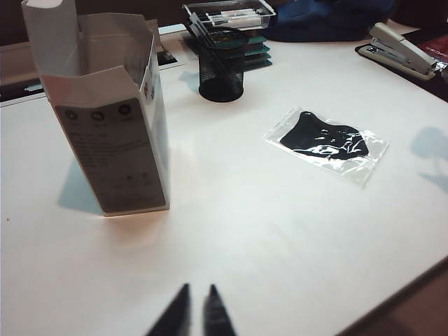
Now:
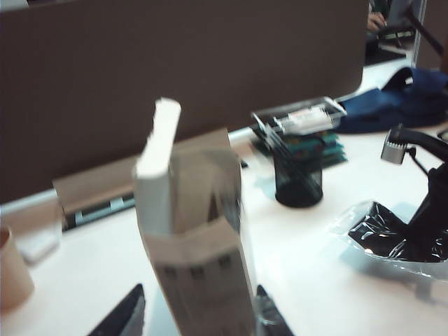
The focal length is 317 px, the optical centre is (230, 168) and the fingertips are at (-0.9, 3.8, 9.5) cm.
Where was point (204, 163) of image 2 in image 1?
[117, 32]
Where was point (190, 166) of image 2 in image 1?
[102, 34]
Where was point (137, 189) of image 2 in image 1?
[31, 21]
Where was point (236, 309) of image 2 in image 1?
[139, 158]
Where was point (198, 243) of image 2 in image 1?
[96, 86]
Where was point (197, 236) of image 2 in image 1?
[95, 77]
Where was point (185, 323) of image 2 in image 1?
[90, 168]
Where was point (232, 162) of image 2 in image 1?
[145, 32]
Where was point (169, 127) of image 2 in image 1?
out of view
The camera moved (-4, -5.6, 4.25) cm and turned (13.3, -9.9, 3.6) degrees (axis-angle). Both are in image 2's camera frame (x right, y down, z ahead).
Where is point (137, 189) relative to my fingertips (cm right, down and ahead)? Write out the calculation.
In image 1: (31, 21)
Lens distortion: small
With the camera's turn undone = (31, 21) rotated by (-13.3, 9.9, -3.6) degrees = (106, 120)
Shift in y = 120 - 189 = -69 px
Pixels from centre = 120 - 168 = -48 px
Depth = (focal length * move down - pixels from centre * move ahead) / shift = (317 * (-5.6) - (-48) * 4.25) / (-69) = (-1775.2 - (-204)) / (-69) = -1571.2 / (-69) = 22.8 cm
Right of the camera = (x - centre x) * depth / focal length = (137 - 230) * 22.8 / 317 = -6.7 cm
Down from the camera = (y - centre y) * depth / focal length = (189 - 168) * 22.8 / 317 = 1.5 cm
From the fingertips = (right, down, depth) - fingertips = (-6.7, 1.5, 22.8) - (-0.9, 3.8, 9.5) = (-5.8, -2.3, 13.3) cm
Would closing now pinch that exact spot? no
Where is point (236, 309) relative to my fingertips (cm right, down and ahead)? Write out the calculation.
In image 1: (139, 158)
Lens distortion: small
With the camera's turn undone = (139, 158) rotated by (-13.3, 9.9, -3.6) degrees = (197, 236)
Shift in y = 236 - 309 = -73 px
Pixels from centre = 236 - 168 = 68 px
Depth = (focal length * move down - pixels from centre * move ahead) / shift = (317 * (-5.6) - 68 * 4.25) / (-73) = (-1775.2 - 289) / (-73) = -2064.2 / (-73) = 28.3 cm
Right of the camera = (x - centre x) * depth / focal length = (236 - 230) * 28.3 / 317 = 0.5 cm
Down from the camera = (y - centre y) * depth / focal length = (309 - 168) * 28.3 / 317 = 12.6 cm
From the fingertips = (right, down, depth) - fingertips = (0.5, 12.6, 28.3) - (-0.9, 3.8, 9.5) = (1.4, 8.8, 18.8) cm
Would closing now pinch that exact spot? no
